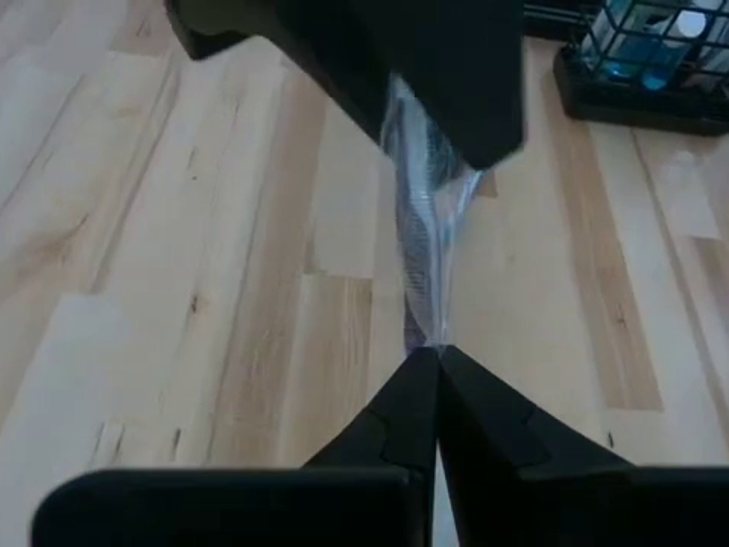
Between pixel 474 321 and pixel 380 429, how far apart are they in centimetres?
24.2

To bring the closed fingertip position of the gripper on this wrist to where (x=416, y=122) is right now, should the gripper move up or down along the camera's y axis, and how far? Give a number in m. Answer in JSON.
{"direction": "up", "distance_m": 0.052}

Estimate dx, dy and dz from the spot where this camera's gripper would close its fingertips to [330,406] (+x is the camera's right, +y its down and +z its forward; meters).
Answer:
(-0.035, 0.051, 0.156)

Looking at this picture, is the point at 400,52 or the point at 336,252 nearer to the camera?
the point at 400,52

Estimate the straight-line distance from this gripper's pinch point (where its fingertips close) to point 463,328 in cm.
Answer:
19.4

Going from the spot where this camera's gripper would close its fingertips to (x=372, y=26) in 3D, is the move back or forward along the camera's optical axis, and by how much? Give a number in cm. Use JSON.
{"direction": "back", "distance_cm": 2.9}

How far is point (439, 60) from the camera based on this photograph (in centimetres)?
8.0

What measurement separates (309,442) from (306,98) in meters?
0.265

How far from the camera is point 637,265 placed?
0.336 m

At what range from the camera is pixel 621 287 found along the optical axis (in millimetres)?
324

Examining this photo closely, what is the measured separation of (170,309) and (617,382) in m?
0.266

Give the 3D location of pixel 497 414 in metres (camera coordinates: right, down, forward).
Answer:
(0.020, 0.021, 0.071)

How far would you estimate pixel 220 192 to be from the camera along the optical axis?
33.4cm

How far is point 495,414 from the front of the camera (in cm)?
7.1

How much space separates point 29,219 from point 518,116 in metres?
0.319

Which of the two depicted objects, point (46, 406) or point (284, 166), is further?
point (284, 166)

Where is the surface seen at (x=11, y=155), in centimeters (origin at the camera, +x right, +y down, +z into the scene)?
(-23.0, -7.7, 33.3)

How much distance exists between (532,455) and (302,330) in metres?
0.234

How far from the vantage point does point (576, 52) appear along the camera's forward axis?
0.428 metres

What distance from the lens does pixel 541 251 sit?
0.334 meters

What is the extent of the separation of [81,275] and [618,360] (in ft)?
1.066

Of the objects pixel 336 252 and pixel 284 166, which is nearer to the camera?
pixel 336 252

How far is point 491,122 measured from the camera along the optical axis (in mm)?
85

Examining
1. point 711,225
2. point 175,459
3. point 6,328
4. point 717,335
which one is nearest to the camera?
point 175,459

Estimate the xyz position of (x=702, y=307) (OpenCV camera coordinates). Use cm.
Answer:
(23.2, 2.3, 32.2)

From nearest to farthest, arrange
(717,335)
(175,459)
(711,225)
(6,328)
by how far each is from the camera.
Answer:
(175,459)
(6,328)
(717,335)
(711,225)

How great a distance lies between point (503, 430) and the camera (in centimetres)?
6.6
